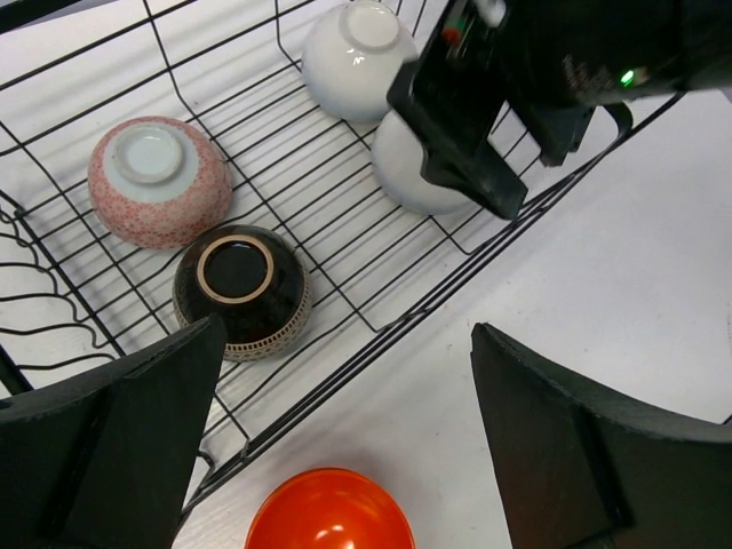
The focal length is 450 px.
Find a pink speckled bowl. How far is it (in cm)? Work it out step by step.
Pixel: (158, 177)
Edges: (100, 219), (210, 145)
Apparent size = sqrt((210 - 100)^2 + (219 - 145)^2) = 133 px
Physical size: about 10.7 cm
Depth = focal length * physical size / apparent size = 450 * 10.7 / 133 = 36.2 cm
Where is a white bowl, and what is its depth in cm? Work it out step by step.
Pixel: (397, 153)
Edges: (375, 134), (442, 213)
Apparent size = sqrt((442 - 375)^2 + (213 - 134)^2) = 104 px
Physical size: about 9.8 cm
Depth = focal length * physical size / apparent size = 450 * 9.8 / 104 = 42.4 cm
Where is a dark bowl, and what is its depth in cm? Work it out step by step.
Pixel: (240, 273)
Edges: (188, 249), (300, 332)
Apparent size = sqrt((300 - 188)^2 + (332 - 249)^2) = 139 px
Physical size: about 10.6 cm
Depth = focal length * physical size / apparent size = 450 * 10.6 / 139 = 34.3 cm
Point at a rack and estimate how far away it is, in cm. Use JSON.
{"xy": [209, 63], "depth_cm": 45.5}
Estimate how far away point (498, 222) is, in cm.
46.9
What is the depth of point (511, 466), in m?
0.11
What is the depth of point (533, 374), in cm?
9.7
